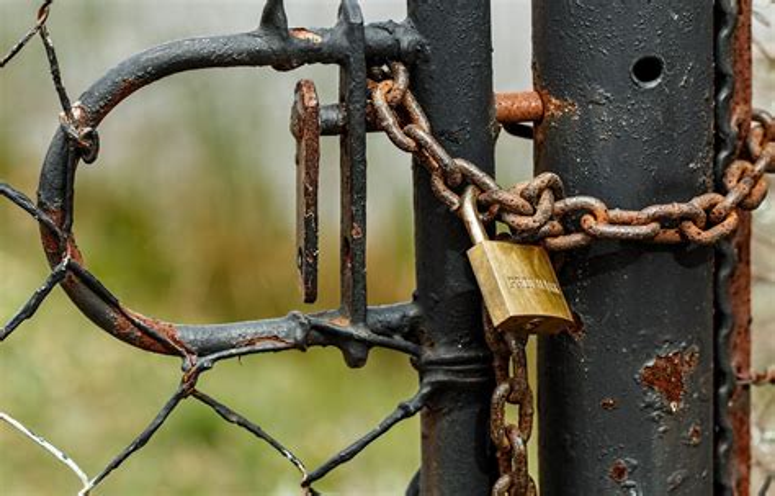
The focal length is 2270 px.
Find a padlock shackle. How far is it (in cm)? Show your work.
Pixel: (471, 215)
Edges: (466, 189), (478, 243)
Size in pixels = √((478 − 466)² + (243 − 189)²) = 55 px
True size ≈ 2.7 cm
Depth = focal length × true size ÷ size in pixels = 2270 × 2.7 ÷ 55 = 111.4 cm
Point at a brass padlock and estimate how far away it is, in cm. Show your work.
Pixel: (514, 279)
Edges: (461, 205), (553, 333)
Size in pixels = √((553 − 461)² + (333 − 205)²) = 158 px
True size ≈ 7.7 cm
Depth = focal length × true size ÷ size in pixels = 2270 × 7.7 ÷ 158 = 110.6 cm
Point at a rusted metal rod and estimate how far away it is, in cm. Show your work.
Pixel: (502, 112)
Edges: (321, 121), (543, 105)
Size in pixels = √((543 − 321)² + (121 − 105)²) = 223 px
True size ≈ 11.5 cm
Depth = focal length × true size ÷ size in pixels = 2270 × 11.5 ÷ 223 = 117.1 cm
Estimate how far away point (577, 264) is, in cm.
116.3
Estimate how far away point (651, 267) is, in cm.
116.0
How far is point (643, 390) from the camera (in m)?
1.17
